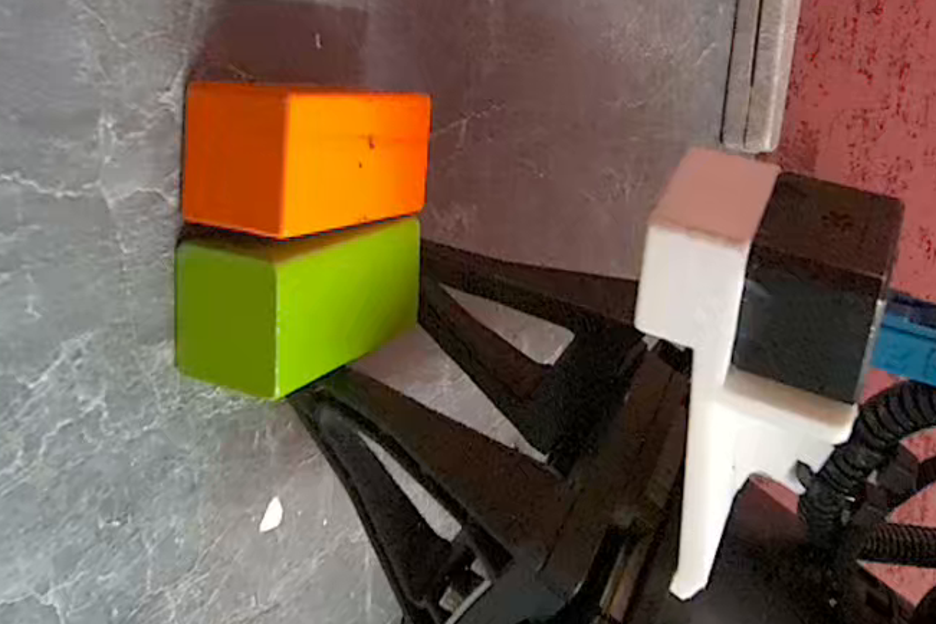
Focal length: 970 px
Please work out how wide the green block is.
a) 3.1 cm
b) 5.3 cm
c) 1.9 cm
d) 1.1 cm
a
Give the depth of the green block relative to the camera.
a) 44.1 cm
b) 21.0 cm
b
